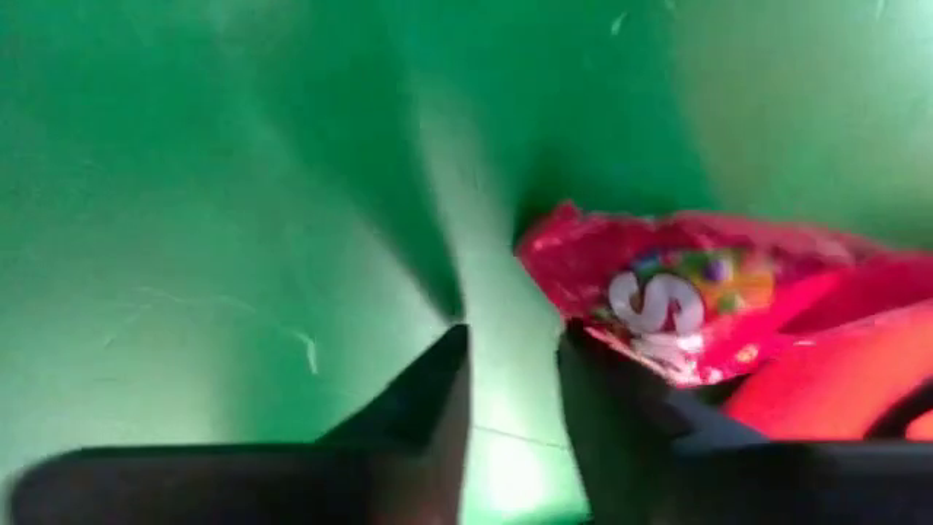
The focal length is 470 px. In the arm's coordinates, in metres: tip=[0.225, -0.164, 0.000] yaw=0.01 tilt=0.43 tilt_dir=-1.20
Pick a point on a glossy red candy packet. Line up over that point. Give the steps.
Glossy red candy packet: pixel (685, 298)
Spot straight below the gripper: (514, 320)
Error right in the image ~ 0.023 m
Error up in the image ~ 0.028 m
Image right, in the arm's axes = (cos(yaw), sin(yaw)) = (cos(0.01), sin(0.01)) = (1.000, 0.010)
Image up, in the arm's axes = (-sin(yaw), cos(yaw)) = (-0.010, 1.000)
Move = error right * image right + error up * image up = 0.023 * (1.000, 0.010) + 0.028 * (-0.010, 1.000) = (0.023, 0.028) m
Target = tip + move = (0.225, -0.164) + (0.023, 0.028) = (0.248, -0.136) m
Distance to move = sqrt(0.023**2 + 0.028**2) = 0.036 m
Already lined up (within 0.02 m)? 0.036 >= 0.02, so no
